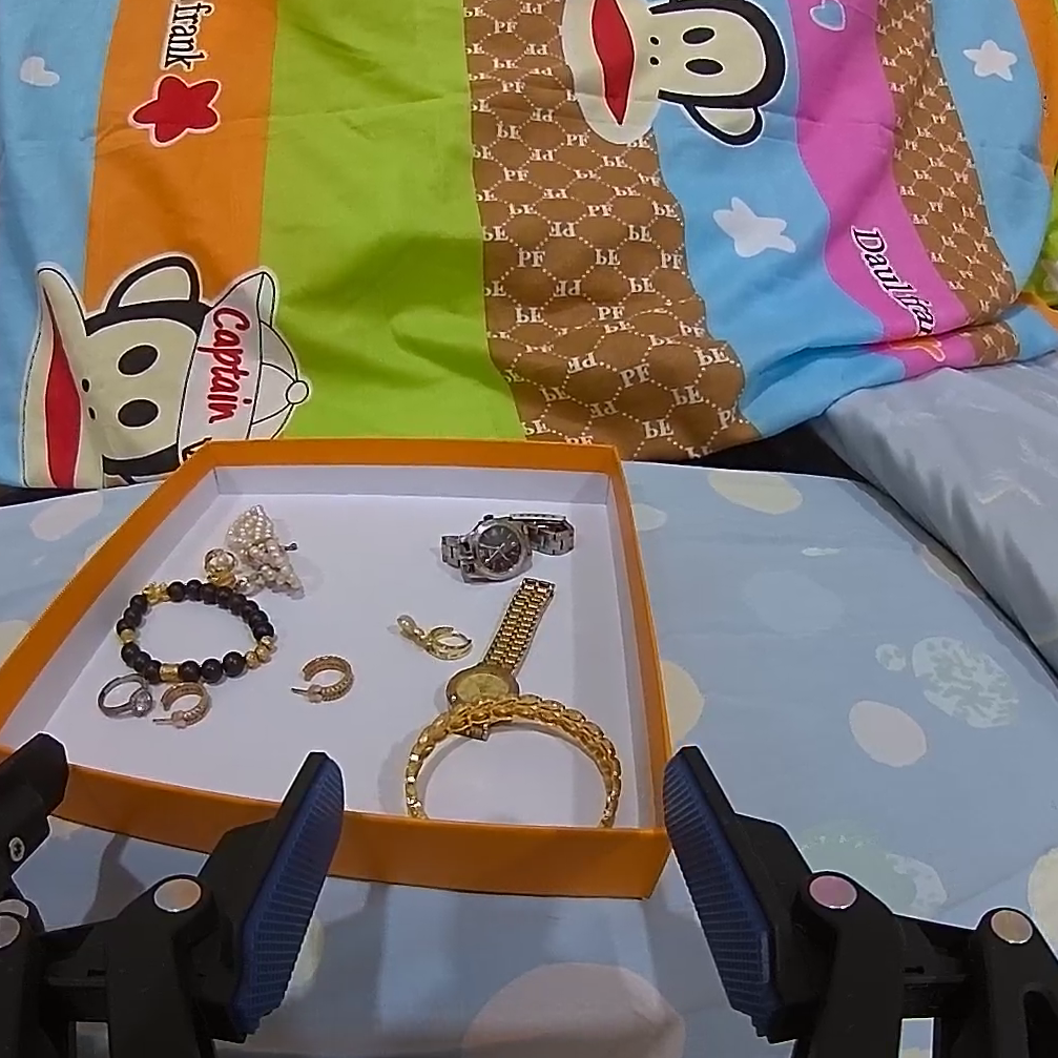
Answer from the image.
Let me know the length of the silver watch @ 496,550. (in cm) 5.4
Of the silver watch @ 496,550 and the gold watch @ 490,678, which sits deeper in the scene? silver watch
What's the grasp width for the silver watch @ 496,550, in cm? 2.6
distance from camera to the orange box, in cm? 30.0
